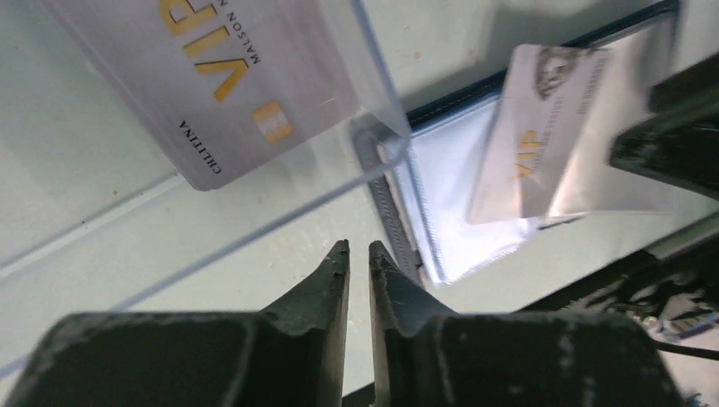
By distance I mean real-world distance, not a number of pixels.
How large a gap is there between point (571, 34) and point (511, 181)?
0.071 meters

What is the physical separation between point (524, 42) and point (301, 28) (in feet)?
0.352

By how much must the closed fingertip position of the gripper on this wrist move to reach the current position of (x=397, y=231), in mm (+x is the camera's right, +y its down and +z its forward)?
(19, -5, 37)

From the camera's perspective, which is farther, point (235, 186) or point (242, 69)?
point (235, 186)

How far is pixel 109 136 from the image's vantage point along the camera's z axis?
0.125 meters

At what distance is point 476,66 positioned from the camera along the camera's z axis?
0.156 meters

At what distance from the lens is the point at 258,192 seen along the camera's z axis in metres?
0.153

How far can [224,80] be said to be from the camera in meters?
0.100

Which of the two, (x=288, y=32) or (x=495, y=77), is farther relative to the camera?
(x=495, y=77)

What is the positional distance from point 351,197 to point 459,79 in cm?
7.0

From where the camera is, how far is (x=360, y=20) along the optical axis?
0.435ft

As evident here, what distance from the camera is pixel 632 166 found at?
0.437ft

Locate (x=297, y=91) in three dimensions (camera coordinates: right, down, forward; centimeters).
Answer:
(-1.9, -3.3, 10.8)

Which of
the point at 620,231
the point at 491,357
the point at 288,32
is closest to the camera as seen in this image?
the point at 491,357

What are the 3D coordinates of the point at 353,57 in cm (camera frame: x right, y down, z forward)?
(-0.3, -5.6, 13.8)

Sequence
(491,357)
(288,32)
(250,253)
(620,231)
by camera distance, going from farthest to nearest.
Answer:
(620,231) > (250,253) > (288,32) > (491,357)

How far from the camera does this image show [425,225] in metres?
0.180

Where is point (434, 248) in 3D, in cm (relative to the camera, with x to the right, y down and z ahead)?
(3.7, 2.3, 18.8)

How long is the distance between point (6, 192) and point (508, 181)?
0.203 meters

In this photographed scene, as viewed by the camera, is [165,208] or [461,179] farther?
[461,179]

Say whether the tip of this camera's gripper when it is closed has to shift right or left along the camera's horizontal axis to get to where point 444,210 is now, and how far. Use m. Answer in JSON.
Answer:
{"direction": "right", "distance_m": 0.042}

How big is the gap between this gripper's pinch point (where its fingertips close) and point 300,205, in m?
0.034

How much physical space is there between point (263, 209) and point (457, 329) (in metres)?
0.134

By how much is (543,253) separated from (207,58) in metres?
0.222

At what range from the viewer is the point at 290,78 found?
10.5 cm

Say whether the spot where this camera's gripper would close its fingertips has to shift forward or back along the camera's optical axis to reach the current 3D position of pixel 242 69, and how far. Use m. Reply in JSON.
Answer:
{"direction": "back", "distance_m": 0.049}

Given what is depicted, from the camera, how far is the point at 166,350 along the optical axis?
3.2 centimetres
